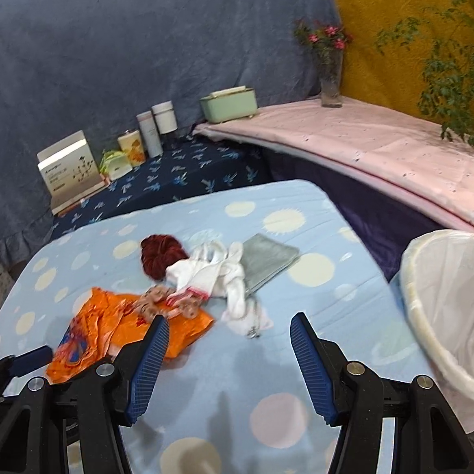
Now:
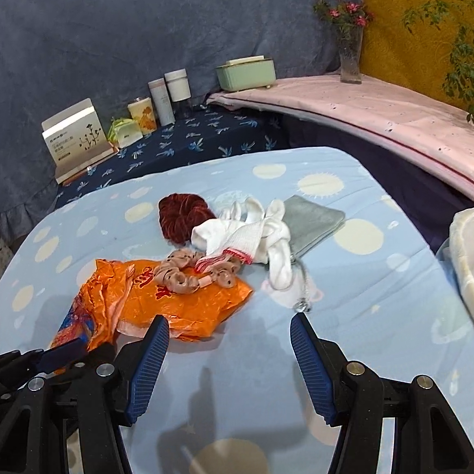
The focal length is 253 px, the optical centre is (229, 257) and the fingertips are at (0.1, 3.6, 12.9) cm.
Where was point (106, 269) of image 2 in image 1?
[100, 298]
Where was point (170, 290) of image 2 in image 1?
[146, 320]
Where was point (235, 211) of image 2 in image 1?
[203, 251]
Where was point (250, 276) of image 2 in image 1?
[213, 307]
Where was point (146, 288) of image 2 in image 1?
[128, 318]
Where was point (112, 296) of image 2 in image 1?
[106, 327]
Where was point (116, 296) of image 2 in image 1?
[110, 327]
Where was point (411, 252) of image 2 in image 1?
[359, 282]
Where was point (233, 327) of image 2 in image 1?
[196, 350]
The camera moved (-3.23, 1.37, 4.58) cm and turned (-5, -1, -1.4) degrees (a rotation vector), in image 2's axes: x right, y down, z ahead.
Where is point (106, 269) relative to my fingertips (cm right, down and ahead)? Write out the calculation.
Same point in image 1: (100, 298)
Lens distortion: too large to triangulate
Depth ~ 22.2 cm
Right of the camera ~ -11.9 cm
Down from the camera ~ 1.2 cm
Offset = (right, down, depth) - fingertips = (-11.9, 1.2, 22.2) - (0.1, 3.6, 12.9) = (-12.0, -2.4, 9.3) cm
If I closed now, would that point be between the fingertips? no
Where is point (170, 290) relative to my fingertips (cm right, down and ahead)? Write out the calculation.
Same point in image 1: (146, 320)
Lens distortion: too large to triangulate
Depth ~ 19.6 cm
Right of the camera = (x - centre x) * depth / focal length = (170 - 229) * 19.6 / 253 = -4.6 cm
Down from the camera = (y - centre y) * depth / focal length = (290 - 257) * 19.6 / 253 = 2.6 cm
Offset = (right, down, depth) - fingertips = (-4.6, 2.6, 19.6) - (0.1, 3.6, 12.9) = (-4.7, -1.0, 6.7) cm
If I closed now, would that point be between the fingertips? no
